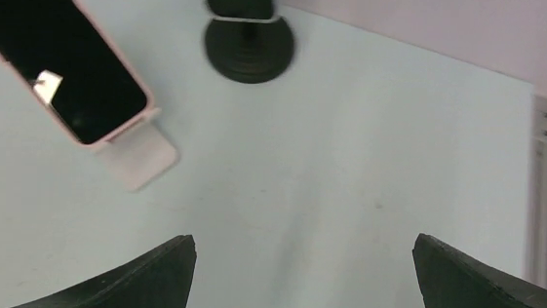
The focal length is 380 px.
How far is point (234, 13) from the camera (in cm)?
36.1
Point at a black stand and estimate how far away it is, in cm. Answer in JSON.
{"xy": [251, 53], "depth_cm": 44.7}
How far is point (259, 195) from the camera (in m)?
0.402
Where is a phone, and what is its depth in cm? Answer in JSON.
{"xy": [43, 33], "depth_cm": 29.4}
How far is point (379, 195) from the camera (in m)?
0.418
